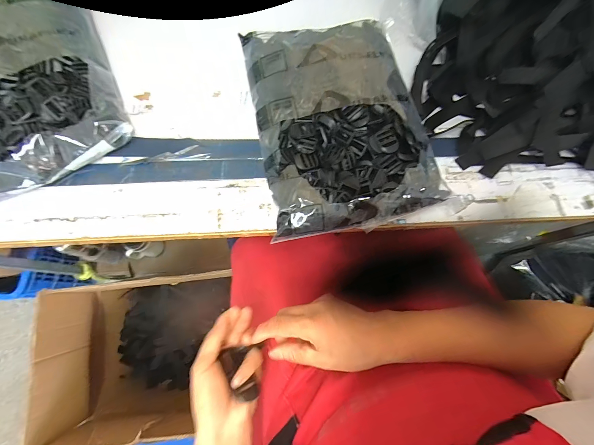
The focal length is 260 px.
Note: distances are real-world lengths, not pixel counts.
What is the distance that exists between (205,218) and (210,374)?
0.220 meters

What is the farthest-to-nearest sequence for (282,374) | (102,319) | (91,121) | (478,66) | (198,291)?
(198,291) > (102,319) > (478,66) > (91,121) > (282,374)

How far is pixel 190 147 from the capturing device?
438 millimetres

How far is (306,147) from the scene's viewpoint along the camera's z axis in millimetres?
405

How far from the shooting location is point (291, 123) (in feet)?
1.350

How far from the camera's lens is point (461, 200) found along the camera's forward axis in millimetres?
419

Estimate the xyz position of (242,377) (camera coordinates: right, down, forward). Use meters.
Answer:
(-0.061, 0.174, 0.289)

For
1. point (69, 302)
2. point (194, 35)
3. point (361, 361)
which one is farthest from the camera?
point (69, 302)

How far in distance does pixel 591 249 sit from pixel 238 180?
3.266ft

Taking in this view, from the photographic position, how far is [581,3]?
1.186 ft

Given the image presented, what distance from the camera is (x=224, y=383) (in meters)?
0.282

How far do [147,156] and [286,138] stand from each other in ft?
0.775

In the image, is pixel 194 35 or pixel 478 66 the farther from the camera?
pixel 194 35

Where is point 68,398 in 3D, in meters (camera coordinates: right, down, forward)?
(-0.547, 0.422, 0.615)

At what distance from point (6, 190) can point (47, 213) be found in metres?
0.062

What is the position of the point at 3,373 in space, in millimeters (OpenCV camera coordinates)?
(-1134, 581, 990)

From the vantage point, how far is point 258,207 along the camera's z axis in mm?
415

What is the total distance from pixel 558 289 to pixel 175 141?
95.4cm

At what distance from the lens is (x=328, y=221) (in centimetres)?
36.9

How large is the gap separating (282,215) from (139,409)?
0.936m

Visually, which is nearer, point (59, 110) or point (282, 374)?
point (282, 374)

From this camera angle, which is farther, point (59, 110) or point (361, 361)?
point (59, 110)

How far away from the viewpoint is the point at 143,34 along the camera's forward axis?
0.509m
